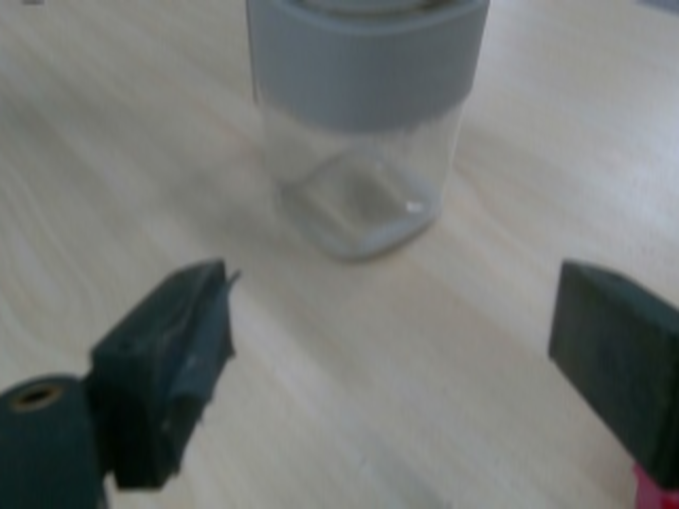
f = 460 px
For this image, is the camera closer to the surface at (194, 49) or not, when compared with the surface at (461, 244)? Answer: No
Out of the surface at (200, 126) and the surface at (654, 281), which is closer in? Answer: The surface at (654, 281)
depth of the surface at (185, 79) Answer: Approx. 12.4 in
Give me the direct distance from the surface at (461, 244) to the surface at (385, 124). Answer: Approx. 3.2 in
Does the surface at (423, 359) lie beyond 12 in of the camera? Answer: No
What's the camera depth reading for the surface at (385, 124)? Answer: Approx. 6.2 in
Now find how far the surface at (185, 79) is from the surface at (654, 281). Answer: Approx. 11.8 in
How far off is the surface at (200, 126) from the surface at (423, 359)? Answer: Approx. 7.6 in
